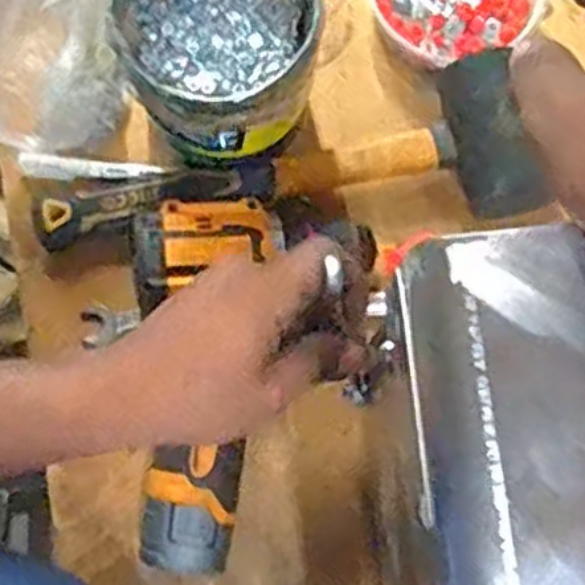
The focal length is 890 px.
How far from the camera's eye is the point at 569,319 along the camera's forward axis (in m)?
0.257

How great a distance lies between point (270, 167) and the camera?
549mm

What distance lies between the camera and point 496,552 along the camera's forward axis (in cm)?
24.4

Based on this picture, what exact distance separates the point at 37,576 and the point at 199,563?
0.110 m

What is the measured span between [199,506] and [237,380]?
119 mm

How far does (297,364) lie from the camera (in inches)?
16.30

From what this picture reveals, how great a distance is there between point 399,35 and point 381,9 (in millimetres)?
21

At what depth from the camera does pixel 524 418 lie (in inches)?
9.92

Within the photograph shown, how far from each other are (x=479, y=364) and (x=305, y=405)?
29.5 centimetres

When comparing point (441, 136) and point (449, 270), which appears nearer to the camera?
point (449, 270)

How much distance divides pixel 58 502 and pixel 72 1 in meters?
0.297

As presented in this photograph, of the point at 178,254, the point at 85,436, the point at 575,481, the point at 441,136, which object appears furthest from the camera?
the point at 441,136

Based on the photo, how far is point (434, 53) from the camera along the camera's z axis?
1.881 ft

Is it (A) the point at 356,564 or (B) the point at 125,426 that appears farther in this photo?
(A) the point at 356,564

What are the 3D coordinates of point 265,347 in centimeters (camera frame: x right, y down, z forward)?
(-1.2, 2.5, 39.9)

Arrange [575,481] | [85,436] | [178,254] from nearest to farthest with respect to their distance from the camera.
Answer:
[575,481], [85,436], [178,254]

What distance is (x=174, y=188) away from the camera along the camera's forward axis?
0.540 m

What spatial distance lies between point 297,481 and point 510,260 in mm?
311

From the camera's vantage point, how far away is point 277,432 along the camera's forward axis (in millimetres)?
540

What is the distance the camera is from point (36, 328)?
0.545 m

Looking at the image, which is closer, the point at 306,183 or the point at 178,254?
the point at 178,254

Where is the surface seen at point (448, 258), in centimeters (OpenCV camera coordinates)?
(4.5, -1.0, 26.0)

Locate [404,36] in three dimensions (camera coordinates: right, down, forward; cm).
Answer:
(7.3, -16.7, 57.5)
